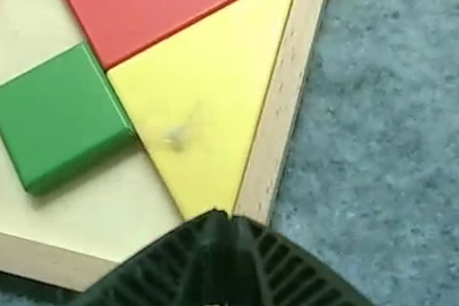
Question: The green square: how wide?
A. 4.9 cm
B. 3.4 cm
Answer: B.

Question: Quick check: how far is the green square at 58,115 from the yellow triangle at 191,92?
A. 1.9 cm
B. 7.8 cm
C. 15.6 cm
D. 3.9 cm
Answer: D.

